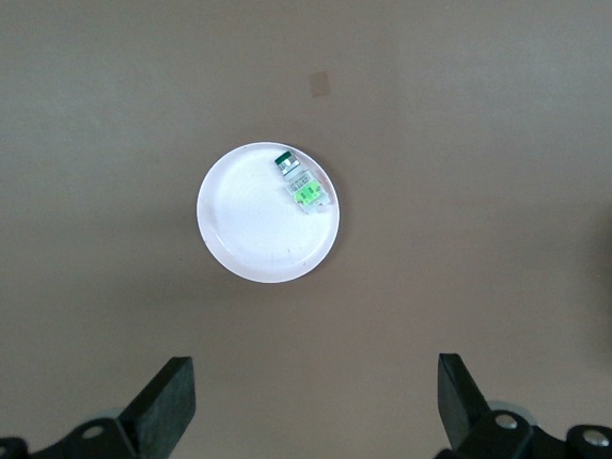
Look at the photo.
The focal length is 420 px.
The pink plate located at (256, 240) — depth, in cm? It's roughly 56.1 centimetres from the lens.
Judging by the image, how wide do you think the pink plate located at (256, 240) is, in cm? My estimate is 18.8 centimetres.
